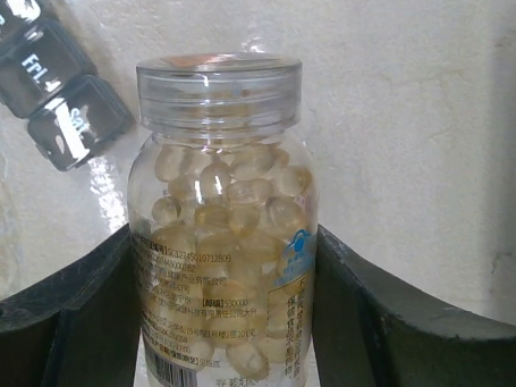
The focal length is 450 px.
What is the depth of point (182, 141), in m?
0.10
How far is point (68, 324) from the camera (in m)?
0.07
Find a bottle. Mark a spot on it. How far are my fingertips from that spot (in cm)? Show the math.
Where the fingertips would meet: at (227, 232), depth ≈ 14.9 cm
Bottle: at (223, 194), depth ≈ 10.4 cm
Forward = object depth - fingertip depth = 10.4 - 14.9 = -4.5 cm
Right of the fingertips ≈ 0.0 cm
Down from the fingertips ≈ -1.4 cm
Straight-line distance = √(forward² + right² + down²) = √((-4.5)² + 0.0² + (-1.4)²) = 4.7 cm
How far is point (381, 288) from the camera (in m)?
0.09
